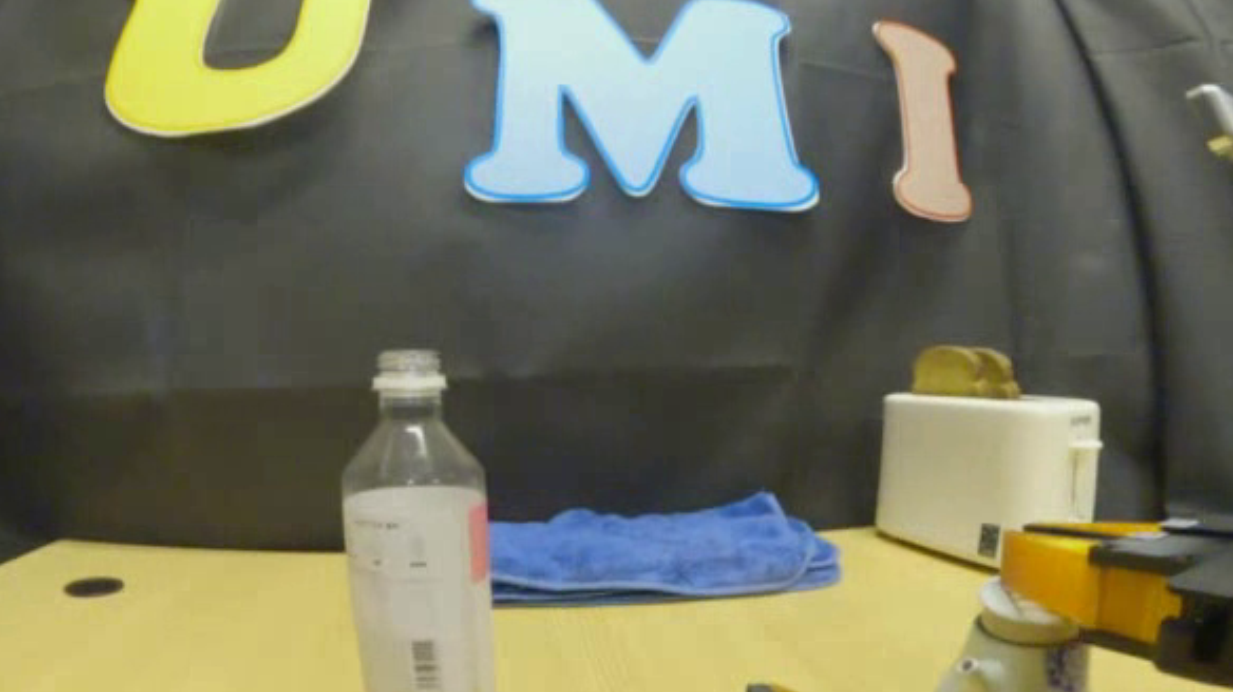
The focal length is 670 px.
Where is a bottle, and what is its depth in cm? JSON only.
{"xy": [416, 482], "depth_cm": 28.2}
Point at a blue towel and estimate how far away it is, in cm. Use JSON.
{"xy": [735, 549], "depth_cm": 58.1}
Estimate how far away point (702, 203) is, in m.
0.671
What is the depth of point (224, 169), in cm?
59.7
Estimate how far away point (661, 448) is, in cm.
69.1
